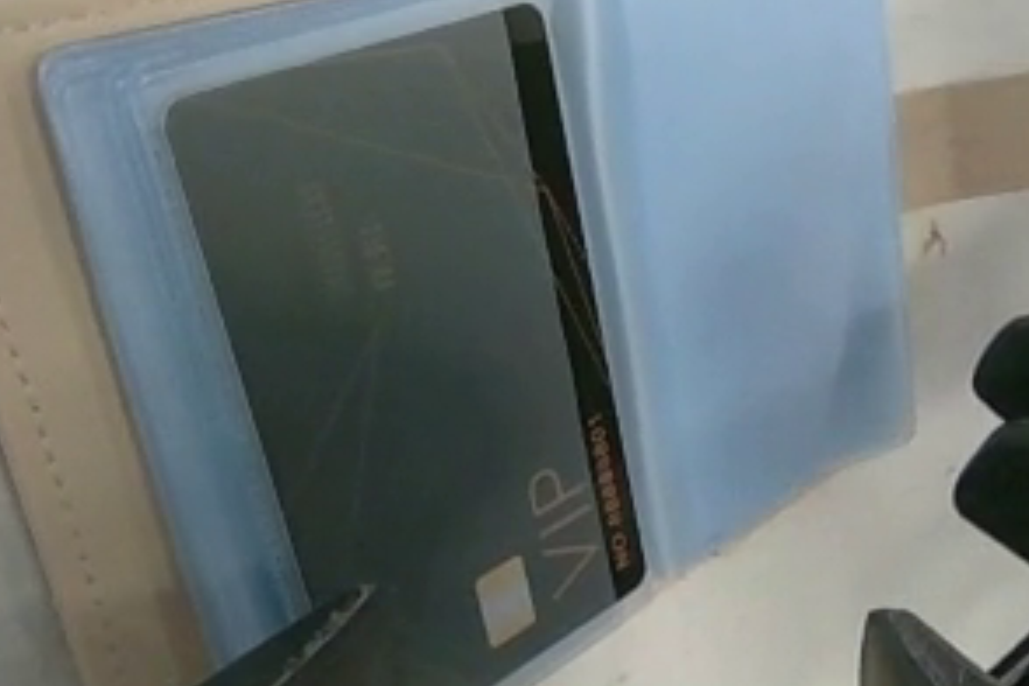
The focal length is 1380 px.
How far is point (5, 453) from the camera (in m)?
0.143
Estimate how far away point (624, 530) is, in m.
0.204
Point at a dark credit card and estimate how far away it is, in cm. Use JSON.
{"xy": [379, 194], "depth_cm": 16.3}
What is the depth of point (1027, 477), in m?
0.171
